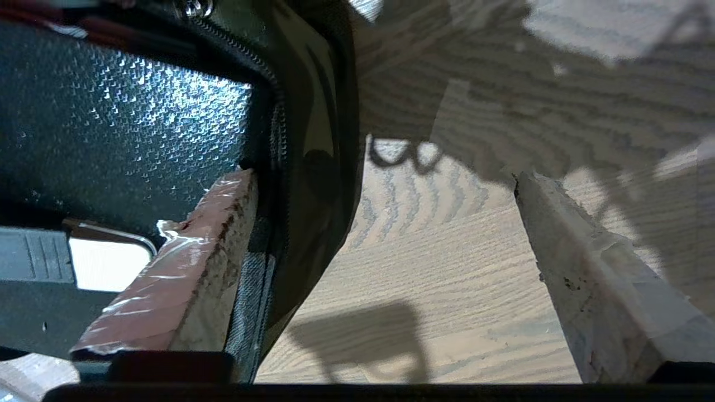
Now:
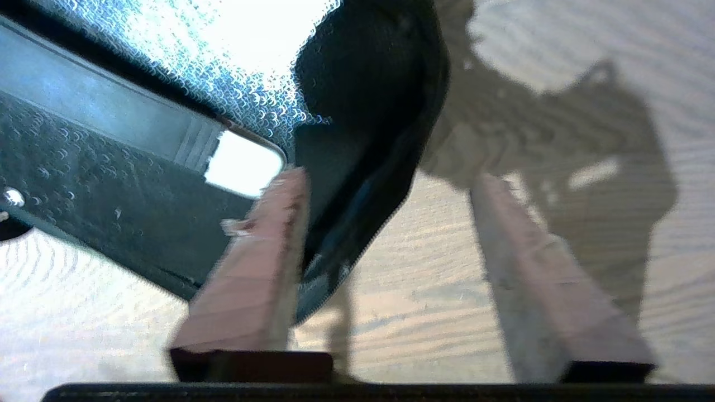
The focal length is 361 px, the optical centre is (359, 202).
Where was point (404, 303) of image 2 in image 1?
[481, 343]
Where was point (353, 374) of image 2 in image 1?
out of view
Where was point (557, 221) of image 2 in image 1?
[656, 233]
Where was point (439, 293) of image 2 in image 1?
[520, 329]
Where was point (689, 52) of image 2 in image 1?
out of view
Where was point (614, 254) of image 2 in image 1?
out of view
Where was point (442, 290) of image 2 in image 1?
[522, 325]
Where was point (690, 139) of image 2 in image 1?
out of view
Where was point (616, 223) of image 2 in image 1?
out of view
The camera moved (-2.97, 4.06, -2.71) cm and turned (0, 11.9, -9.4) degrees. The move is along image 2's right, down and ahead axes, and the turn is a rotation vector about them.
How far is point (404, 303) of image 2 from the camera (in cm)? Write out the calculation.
Match in image 1: (481, 343)
Lens distortion: small
Without the rotation = (481, 343) rotated by (0, -11.9, 9.4) degrees = (379, 349)
Disparity in y = 349 - 303 = 46 px
Pixels from centre = 349 - 202 = 147 px
Depth = (focal length · move down - pixels from centre · move ahead) / disparity = (361 · 4.06 - 147 · (-2.71)) / 46 = (1465.66 - (-398.37)) / 46 = 1864.03 / 46 = 40.5 cm
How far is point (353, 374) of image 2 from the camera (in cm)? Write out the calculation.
Match in image 1: out of view, so can't triangulate
Estimated depth ≈ 46.8 cm
